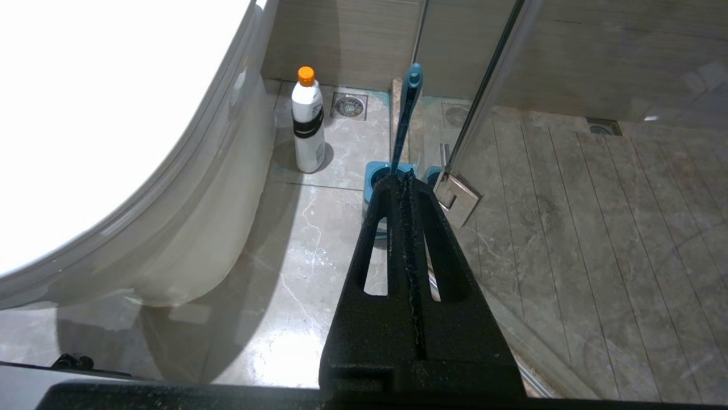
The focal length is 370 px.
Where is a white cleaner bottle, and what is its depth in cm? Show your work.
Pixel: (307, 128)
Opposite edges: (292, 120), (324, 117)
Size in pixels = √((324 − 292)² + (120 − 117)²) = 32 px
Real size ≈ 7.3 cm
Depth = focal length × real size / size in pixels = 370 × 7.3 / 32 = 84.4 cm
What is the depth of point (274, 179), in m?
0.893
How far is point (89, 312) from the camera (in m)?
0.706
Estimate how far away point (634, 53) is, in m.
0.313
